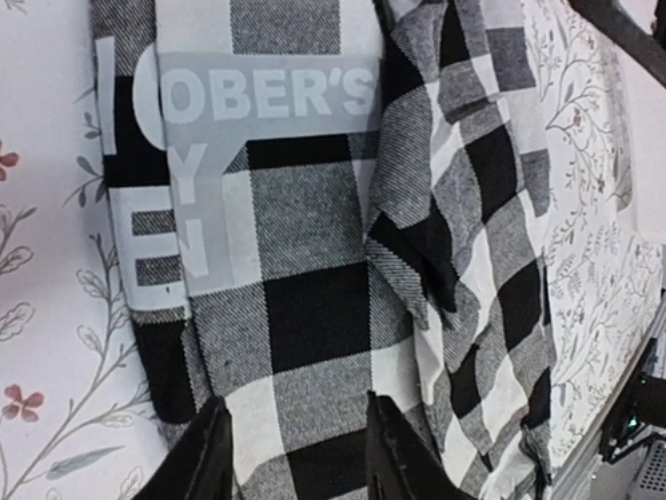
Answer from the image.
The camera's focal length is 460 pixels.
approach-axis distance from the jaw tips to the checked cloth located at (327, 162) (cm): 7.7
up/down move to align with the checked cloth located at (327, 162) (tool frame) (cm): up 2.8
TCP lateral offset to the checked cloth located at (327, 162) (cm): right 0.9
